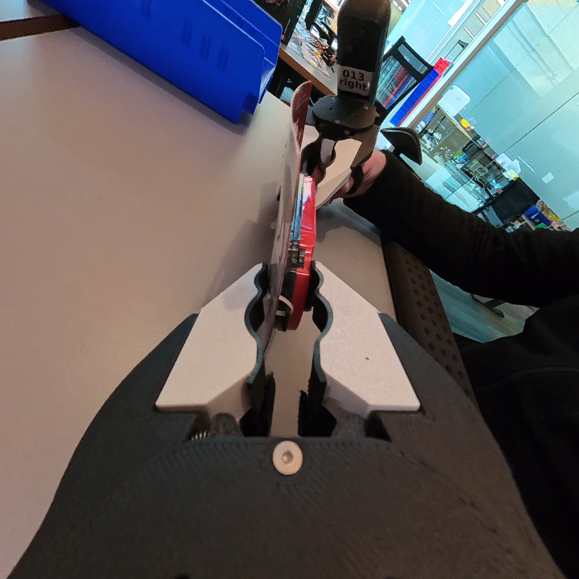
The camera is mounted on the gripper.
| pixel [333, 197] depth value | 31.0 centimeters |
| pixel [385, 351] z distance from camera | 7.7 centimeters |
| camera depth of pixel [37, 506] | 11.0 centimeters |
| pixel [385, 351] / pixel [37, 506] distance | 16.7 centimeters |
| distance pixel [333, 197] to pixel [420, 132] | 494.0 centimeters |
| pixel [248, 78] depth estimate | 32.7 centimeters |
